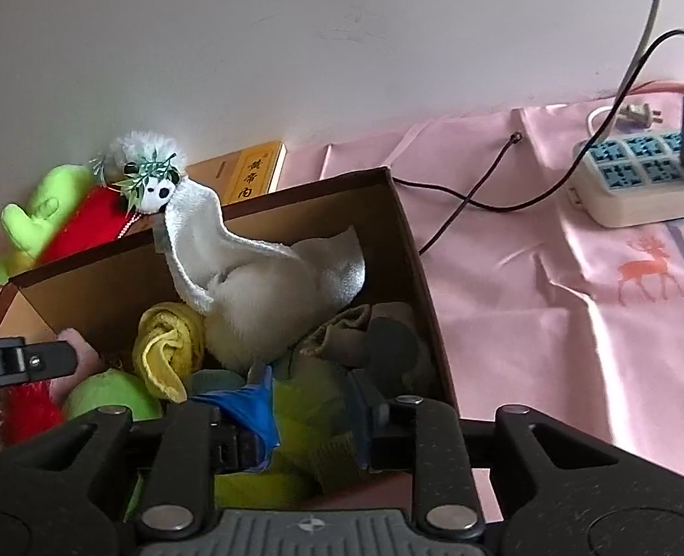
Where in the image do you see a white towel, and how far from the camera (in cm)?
(249,283), 31.6 cm

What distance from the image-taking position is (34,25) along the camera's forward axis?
1.500 ft

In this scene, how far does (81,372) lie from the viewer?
321mm

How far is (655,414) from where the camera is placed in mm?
243

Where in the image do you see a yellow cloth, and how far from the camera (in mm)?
(167, 345), 306 mm

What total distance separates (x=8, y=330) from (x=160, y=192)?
26.5 centimetres

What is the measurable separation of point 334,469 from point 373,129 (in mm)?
434

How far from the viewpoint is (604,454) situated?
0.228 ft

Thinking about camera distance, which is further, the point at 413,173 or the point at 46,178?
the point at 46,178

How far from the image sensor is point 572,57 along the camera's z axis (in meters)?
0.48

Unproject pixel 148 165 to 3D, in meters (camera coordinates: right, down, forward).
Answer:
(-0.229, -0.133, 0.532)

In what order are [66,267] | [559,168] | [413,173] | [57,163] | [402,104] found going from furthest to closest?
[57,163], [402,104], [413,173], [559,168], [66,267]

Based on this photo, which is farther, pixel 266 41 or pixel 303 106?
pixel 303 106

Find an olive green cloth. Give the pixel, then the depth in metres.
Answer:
(313,453), 0.233 metres

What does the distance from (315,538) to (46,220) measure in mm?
615

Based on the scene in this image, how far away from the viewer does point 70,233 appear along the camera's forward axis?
0.49 m

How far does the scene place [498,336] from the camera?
0.32m

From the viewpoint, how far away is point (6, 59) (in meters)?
0.48

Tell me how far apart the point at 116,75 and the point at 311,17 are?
253mm

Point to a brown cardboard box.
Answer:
[405,238]

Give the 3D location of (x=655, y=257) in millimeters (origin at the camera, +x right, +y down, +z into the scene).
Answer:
(247, -14, 323)
